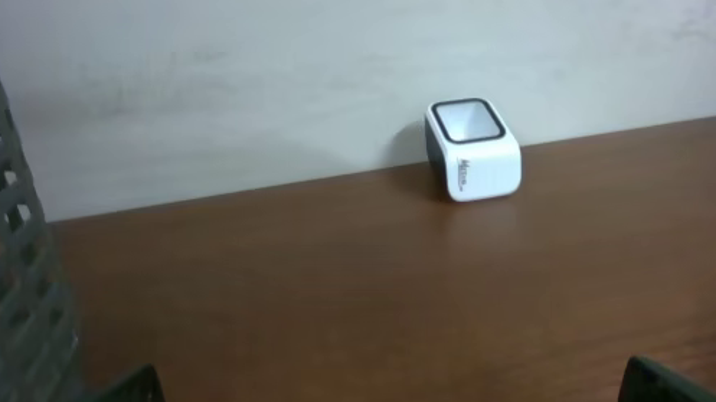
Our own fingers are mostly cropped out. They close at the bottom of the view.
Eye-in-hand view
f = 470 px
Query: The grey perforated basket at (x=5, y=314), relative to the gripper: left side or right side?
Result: Going by the photo, left.
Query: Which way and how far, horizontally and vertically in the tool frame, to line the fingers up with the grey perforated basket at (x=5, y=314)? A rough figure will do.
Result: The gripper should go 8 in left and 3 in down.
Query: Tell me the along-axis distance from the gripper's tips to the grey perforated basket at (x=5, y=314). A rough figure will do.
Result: It's 5 in.
